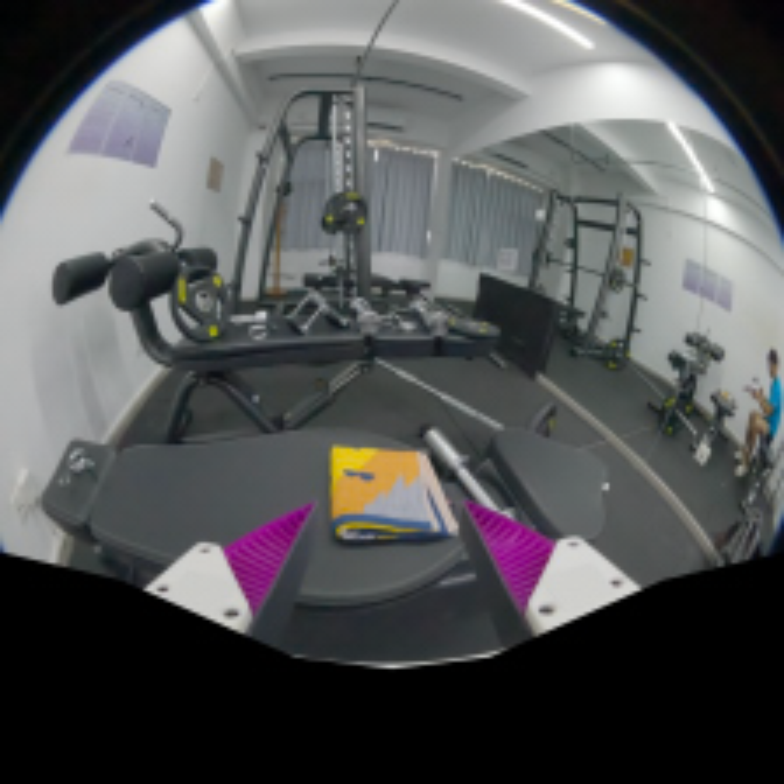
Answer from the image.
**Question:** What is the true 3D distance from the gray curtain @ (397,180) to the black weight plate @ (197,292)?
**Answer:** About 453.0 centimeters.

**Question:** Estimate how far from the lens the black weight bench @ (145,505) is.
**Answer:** About 35.5 centimeters.

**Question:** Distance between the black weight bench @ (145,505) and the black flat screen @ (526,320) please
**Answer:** About 282.5 centimeters.

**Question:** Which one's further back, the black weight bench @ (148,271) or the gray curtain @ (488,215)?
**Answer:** The gray curtain.

